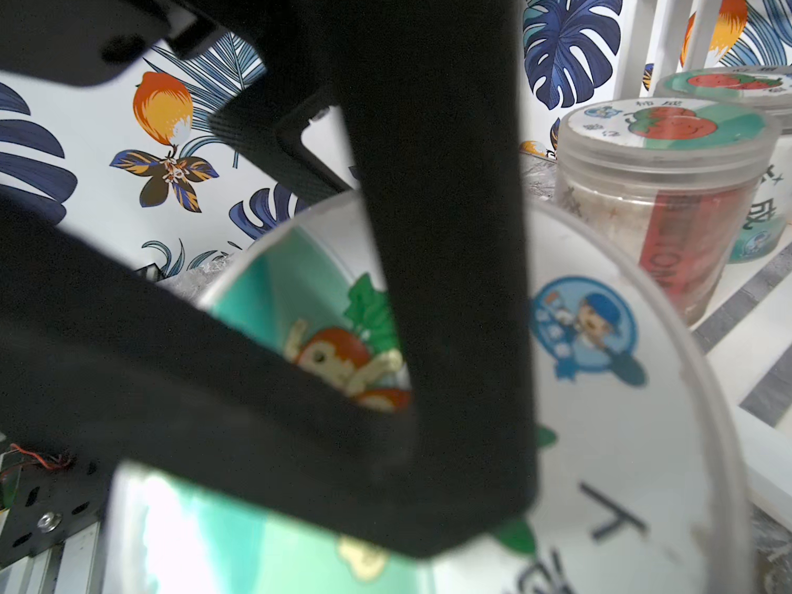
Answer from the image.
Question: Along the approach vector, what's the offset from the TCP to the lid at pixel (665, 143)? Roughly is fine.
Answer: 8 cm

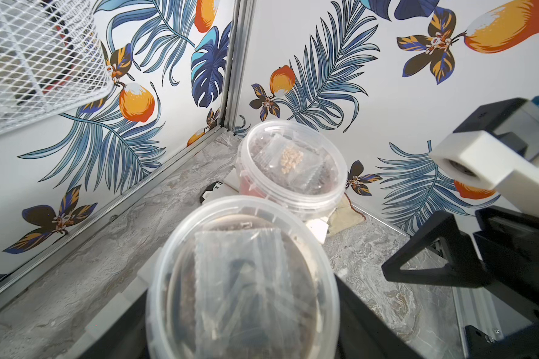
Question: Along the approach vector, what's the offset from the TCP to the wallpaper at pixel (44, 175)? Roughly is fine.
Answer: 22 cm

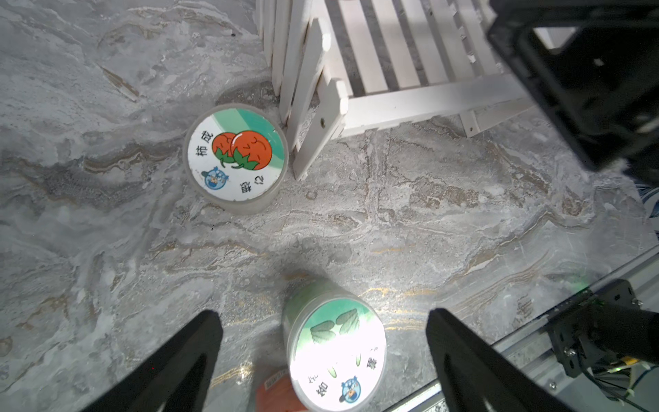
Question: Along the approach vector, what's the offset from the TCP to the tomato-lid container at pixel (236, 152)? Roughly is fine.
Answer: 12 cm

